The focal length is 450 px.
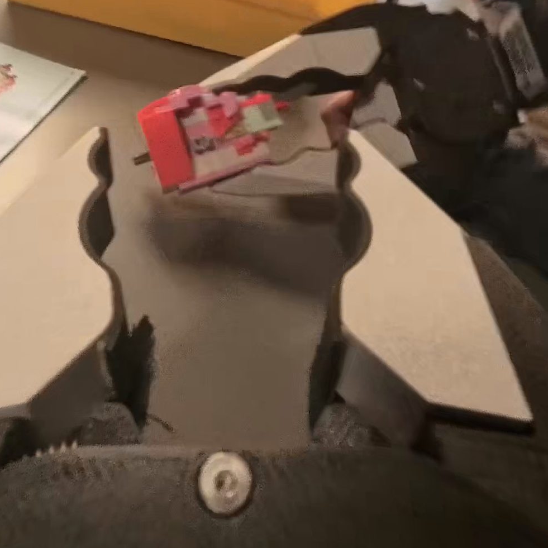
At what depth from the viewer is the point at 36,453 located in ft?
0.223

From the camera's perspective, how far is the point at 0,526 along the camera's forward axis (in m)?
0.051

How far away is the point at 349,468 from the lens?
5.9cm

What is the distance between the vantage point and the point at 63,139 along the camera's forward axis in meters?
0.227

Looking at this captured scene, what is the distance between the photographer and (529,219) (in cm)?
30.6

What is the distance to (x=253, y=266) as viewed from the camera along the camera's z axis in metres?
0.228

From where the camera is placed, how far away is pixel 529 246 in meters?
0.319

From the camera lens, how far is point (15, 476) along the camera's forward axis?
0.054m

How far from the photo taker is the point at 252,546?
0.053 metres
